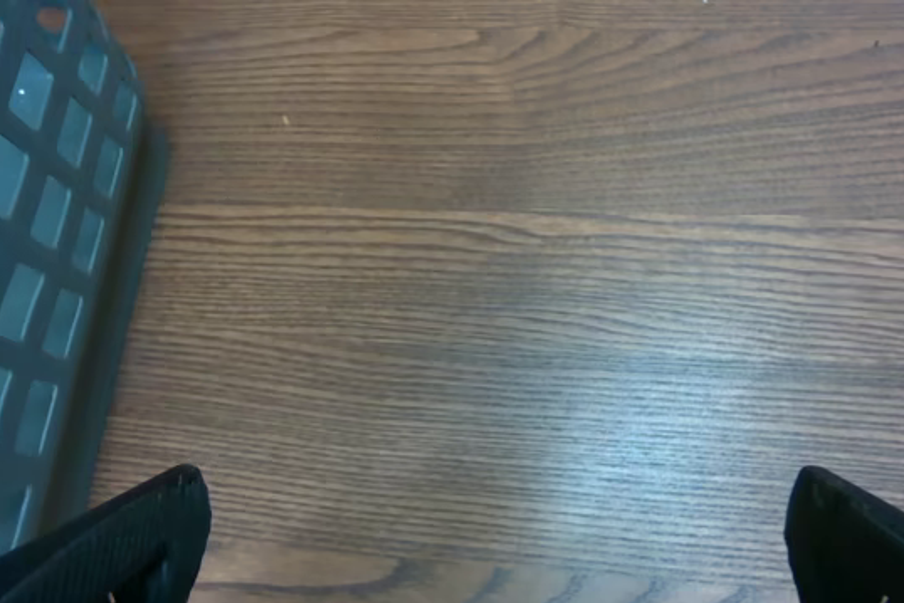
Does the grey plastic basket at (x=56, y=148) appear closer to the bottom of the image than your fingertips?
no

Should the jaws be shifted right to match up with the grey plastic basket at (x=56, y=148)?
no

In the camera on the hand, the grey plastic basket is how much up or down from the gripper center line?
up by 0.036 meters

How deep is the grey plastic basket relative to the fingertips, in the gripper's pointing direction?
0.136 meters

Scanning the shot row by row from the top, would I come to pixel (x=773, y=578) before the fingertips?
no

